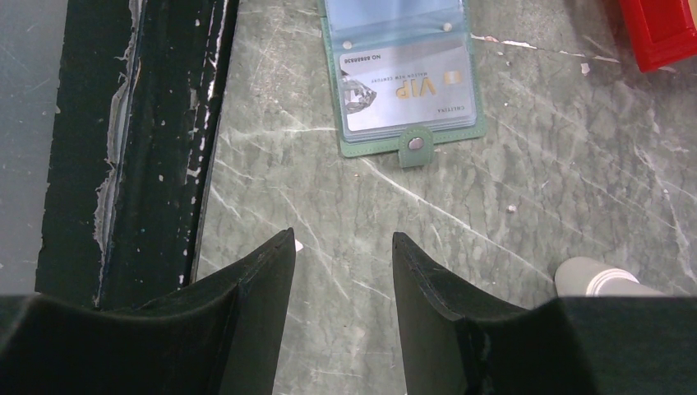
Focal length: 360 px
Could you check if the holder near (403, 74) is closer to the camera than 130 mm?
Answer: No.
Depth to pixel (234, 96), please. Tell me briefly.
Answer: Looks like 264 mm.
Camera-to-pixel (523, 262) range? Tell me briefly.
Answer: It's roughly 260 mm from the lens.
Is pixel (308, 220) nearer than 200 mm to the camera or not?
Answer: No.
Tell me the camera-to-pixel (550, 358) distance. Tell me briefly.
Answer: It's roughly 34 mm from the lens.
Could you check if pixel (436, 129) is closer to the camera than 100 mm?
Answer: No.
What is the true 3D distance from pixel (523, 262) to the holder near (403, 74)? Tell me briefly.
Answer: Approximately 161 mm.
